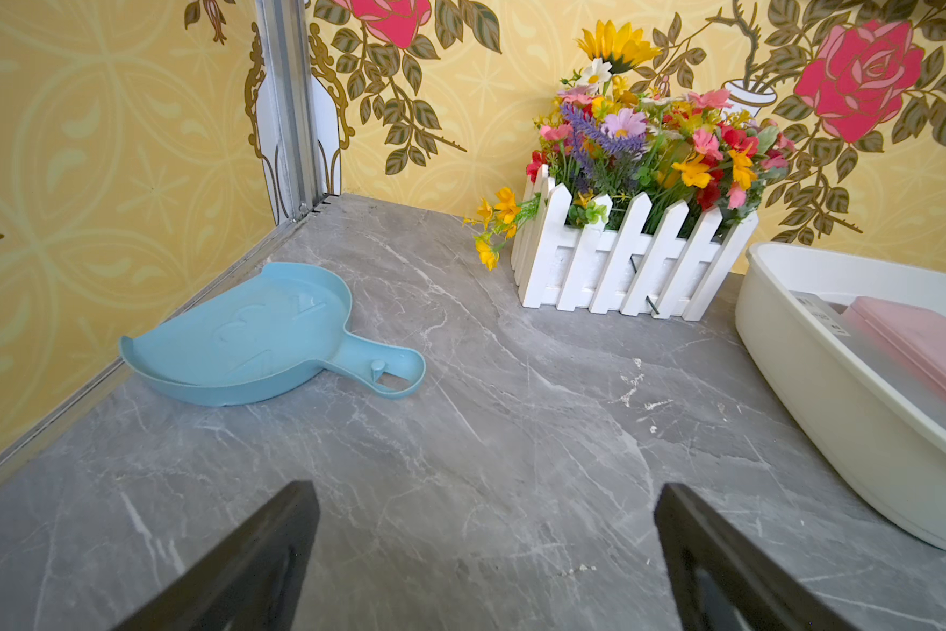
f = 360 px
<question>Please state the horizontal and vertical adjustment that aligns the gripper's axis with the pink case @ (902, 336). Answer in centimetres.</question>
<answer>The alignment correction needed for the pink case @ (902, 336) in the gripper frame is 37.1 centimetres to the right and 8.3 centimetres down.</answer>
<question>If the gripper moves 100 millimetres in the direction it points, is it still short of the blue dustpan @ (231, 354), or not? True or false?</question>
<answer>true</answer>
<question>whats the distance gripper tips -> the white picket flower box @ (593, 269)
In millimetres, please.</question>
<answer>287 millimetres from the fingertips.</answer>
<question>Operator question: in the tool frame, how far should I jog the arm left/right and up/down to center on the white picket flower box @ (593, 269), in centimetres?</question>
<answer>Go 11.0 centimetres to the right and 4.6 centimetres down.</answer>
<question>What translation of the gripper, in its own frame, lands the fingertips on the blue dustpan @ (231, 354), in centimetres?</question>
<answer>In the tool frame, the offset from the fingertips to the blue dustpan @ (231, 354) is 18.0 centimetres to the left, 6.4 centimetres down and 15.4 centimetres forward.</answer>
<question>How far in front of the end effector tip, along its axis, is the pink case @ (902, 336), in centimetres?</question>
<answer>The pink case @ (902, 336) is 20.6 centimetres ahead.</answer>
